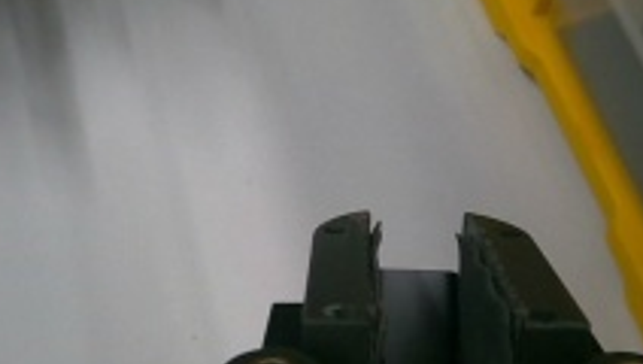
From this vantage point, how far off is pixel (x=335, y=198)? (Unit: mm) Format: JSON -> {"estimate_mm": 298}
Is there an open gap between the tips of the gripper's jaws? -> Yes, there is.
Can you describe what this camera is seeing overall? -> A gripper reaches up from the bottom of the view, over a pale, mostly bare surface with soft shadows. Part of an object with a brightly coloured edge shows along the right side, cut off by the frame.
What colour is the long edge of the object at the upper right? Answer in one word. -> Yellow
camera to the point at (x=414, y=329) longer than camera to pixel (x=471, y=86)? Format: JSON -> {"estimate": false}
